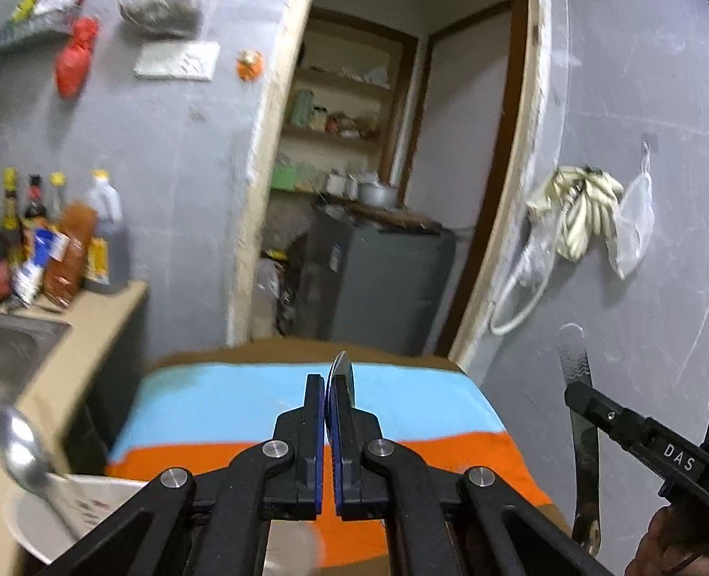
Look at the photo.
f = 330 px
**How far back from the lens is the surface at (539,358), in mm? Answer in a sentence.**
The camera is separated from the surface at (539,358) by 853 millimetres.

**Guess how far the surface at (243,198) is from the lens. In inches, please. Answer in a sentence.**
The depth of the surface at (243,198) is 25.5 inches.

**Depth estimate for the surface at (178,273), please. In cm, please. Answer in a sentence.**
The depth of the surface at (178,273) is 65.8 centimetres.

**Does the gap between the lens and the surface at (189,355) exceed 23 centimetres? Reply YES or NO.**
YES

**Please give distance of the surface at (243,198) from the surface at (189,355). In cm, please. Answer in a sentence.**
The real-world distance between the surface at (243,198) and the surface at (189,355) is approximately 35.8 centimetres.

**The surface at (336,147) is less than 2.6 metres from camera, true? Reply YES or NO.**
YES

